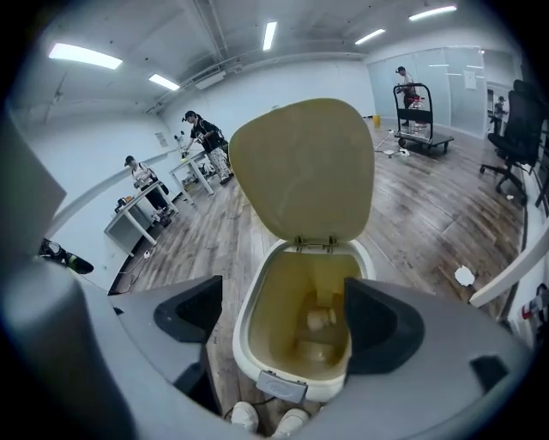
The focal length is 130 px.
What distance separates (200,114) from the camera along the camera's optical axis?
3.27 m

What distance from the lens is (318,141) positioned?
0.13 meters

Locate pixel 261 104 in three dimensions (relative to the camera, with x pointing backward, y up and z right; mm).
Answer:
(-3471, 3641, -554)

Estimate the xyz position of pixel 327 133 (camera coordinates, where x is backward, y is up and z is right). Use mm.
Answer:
(-120, 87, 53)

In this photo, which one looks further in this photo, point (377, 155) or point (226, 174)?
point (226, 174)

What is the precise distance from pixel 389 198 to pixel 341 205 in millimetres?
912

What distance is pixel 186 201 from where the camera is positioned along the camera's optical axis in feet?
8.54

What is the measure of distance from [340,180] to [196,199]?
2859mm

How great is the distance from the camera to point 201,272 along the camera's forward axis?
2.786ft

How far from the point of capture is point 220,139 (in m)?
2.21

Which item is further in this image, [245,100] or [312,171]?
[245,100]

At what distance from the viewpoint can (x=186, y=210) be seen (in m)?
2.13

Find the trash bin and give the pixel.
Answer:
[241, 348]

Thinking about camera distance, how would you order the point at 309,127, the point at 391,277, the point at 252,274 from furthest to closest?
the point at 252,274, the point at 391,277, the point at 309,127

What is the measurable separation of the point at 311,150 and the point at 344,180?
56 millimetres

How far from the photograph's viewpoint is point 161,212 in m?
1.85

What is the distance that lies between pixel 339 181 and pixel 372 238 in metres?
0.65

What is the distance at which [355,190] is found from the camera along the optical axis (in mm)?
154
